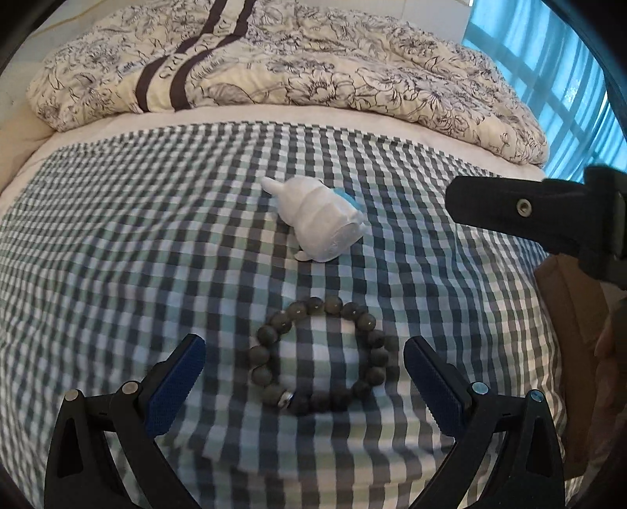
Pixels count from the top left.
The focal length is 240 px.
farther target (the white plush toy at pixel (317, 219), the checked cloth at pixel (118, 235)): The checked cloth
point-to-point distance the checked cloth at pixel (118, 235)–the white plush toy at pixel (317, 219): 0.170 m
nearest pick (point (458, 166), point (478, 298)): Point (478, 298)
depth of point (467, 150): 0.339 m
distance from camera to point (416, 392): 0.125 m
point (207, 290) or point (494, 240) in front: Point (207, 290)
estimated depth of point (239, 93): 0.314 m
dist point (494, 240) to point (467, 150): 0.256 m
